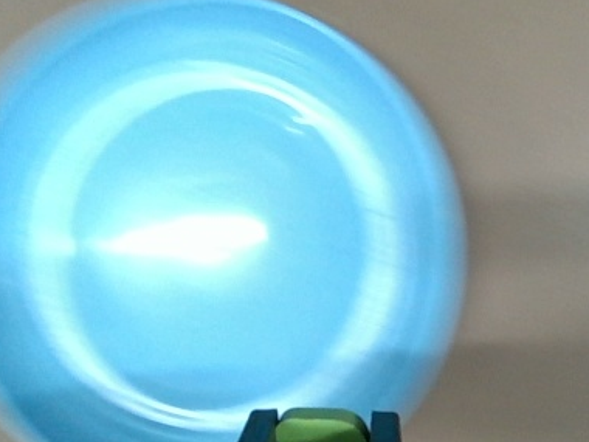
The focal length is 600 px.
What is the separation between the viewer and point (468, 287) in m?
0.246

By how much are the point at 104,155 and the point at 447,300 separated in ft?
0.506

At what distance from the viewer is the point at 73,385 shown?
0.836ft

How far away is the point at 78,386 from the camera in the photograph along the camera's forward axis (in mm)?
255

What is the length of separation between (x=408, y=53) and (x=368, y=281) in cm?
9.7

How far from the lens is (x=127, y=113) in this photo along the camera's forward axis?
0.845ft

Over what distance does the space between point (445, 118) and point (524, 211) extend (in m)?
0.051

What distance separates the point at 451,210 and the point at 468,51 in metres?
0.068

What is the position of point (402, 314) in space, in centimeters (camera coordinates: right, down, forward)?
(4.4, 3.8, 23.9)

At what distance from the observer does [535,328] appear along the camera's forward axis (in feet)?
0.797

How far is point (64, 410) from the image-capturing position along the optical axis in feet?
0.820

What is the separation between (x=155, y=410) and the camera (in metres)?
0.256

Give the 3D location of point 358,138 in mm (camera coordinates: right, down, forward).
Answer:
(26, -33, 243)

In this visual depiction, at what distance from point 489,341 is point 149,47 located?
0.184m

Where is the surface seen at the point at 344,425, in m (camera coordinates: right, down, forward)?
(0.012, 0.050, 0.145)

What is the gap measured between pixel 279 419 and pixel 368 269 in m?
0.106

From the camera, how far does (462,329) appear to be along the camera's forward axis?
0.810ft

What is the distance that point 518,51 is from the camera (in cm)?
24.6
